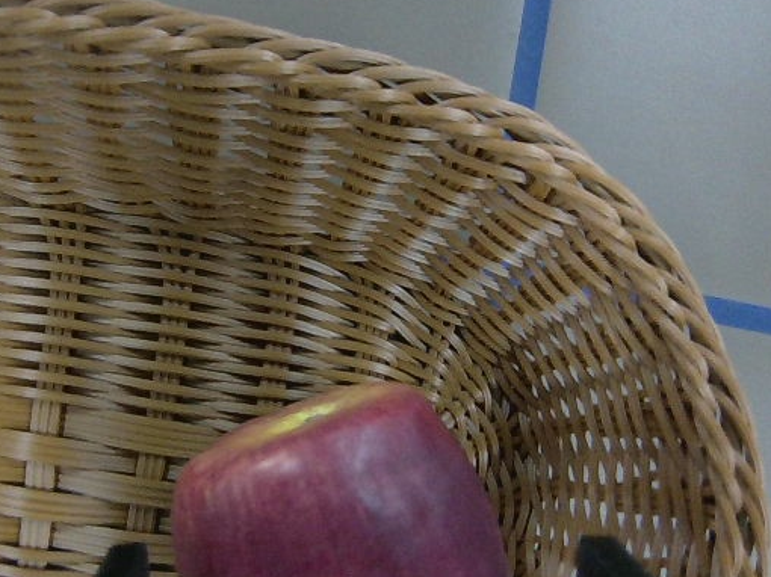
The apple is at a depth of 0.162m.
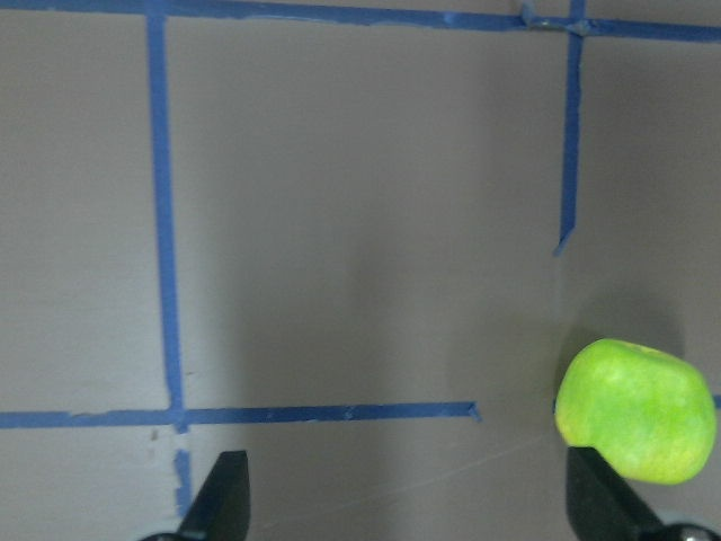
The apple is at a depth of 0.317m.
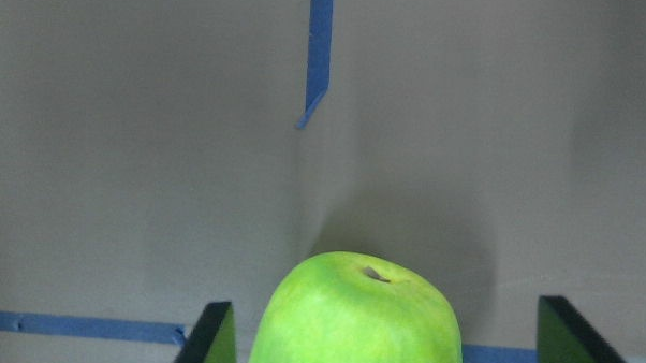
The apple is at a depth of 0.174m.
